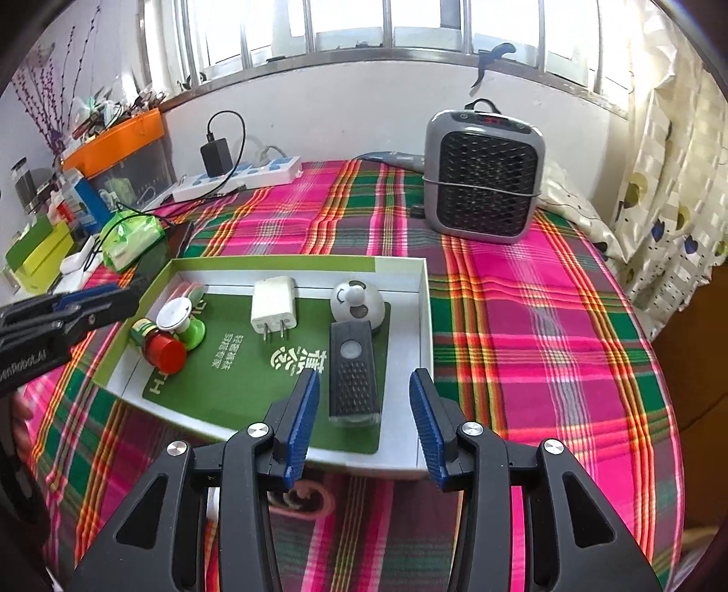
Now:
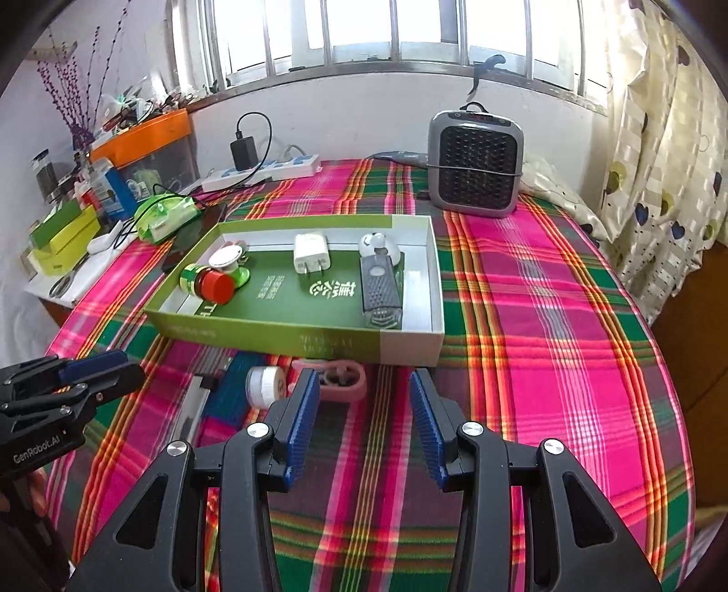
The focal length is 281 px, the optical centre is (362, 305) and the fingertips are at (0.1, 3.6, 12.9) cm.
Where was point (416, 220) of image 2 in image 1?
[406, 263]
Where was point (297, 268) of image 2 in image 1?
[256, 329]
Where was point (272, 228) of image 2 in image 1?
[232, 268]
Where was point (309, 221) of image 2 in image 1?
[273, 261]
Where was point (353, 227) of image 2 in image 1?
[327, 269]
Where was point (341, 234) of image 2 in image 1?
[313, 276]
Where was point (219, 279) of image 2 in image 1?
[166, 348]
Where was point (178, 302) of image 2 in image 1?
[129, 367]
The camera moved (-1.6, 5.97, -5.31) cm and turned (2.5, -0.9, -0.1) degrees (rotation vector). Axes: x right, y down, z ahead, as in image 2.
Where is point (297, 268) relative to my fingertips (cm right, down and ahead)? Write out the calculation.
Same point in image 1: (256, 329)
Lens distortion: small
With the camera's turn undone = (256, 329) rotated by (-2.5, 0.9, 0.1) degrees = (260, 341)
Disparity in y = 341 - 268 = 73 px
Pixels from centre = 341 - 305 = 36 px
Depth = (focal length * move down - pixels from centre * move ahead) / disparity = (281 * 5.97 - 36 * (-5.31)) / 73 = (1677.57 - (-191.16)) / 73 = 1868.73 / 73 = 25.6 cm
Right of the camera ≈ -6.1 cm
Down from the camera ≈ -3.4 cm
From the fingertips = (right, down, depth) - fingertips = (-6.1, -3.4, 25.6) - (0.1, 3.6, 12.9) = (-6.2, -7.0, 12.7) cm
Between the fingers? no
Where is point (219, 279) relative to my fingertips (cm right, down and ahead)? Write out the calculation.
Same point in image 1: (166, 348)
Lens distortion: too large to triangulate
Estimated depth ≈ 21.8 cm
Right of the camera ≈ -12.2 cm
Down from the camera ≈ -2.2 cm
From the fingertips = (right, down, depth) - fingertips = (-12.2, -2.2, 21.8) - (0.1, 3.6, 12.9) = (-12.3, -5.8, 8.9) cm
Between the fingers? no
